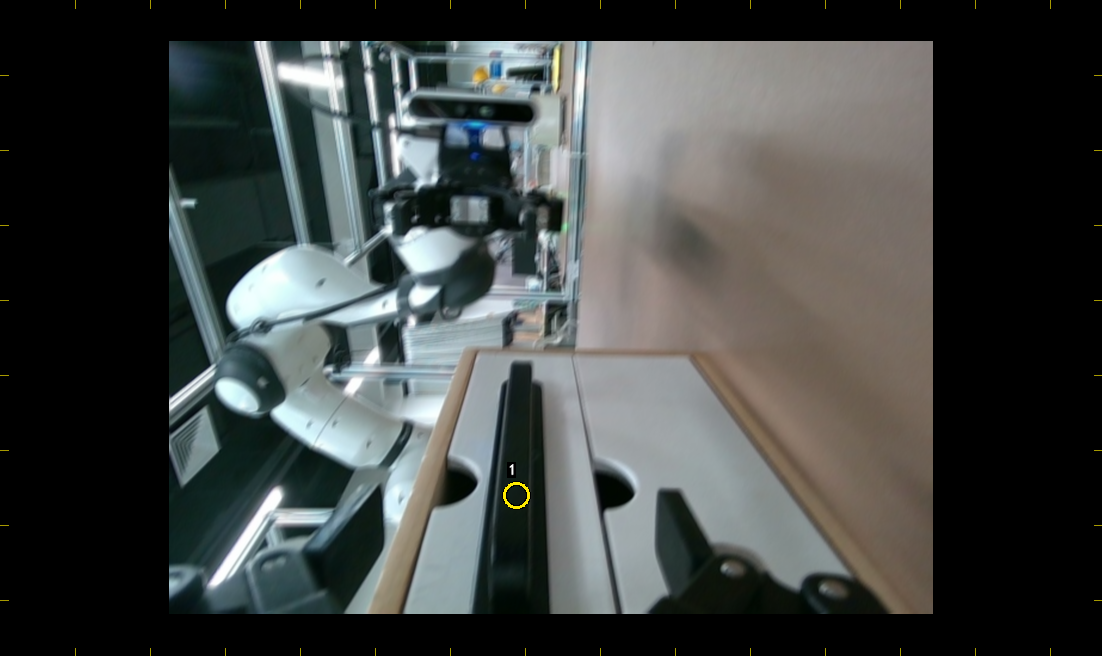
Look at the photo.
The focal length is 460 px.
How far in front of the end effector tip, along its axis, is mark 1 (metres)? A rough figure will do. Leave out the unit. 0.02
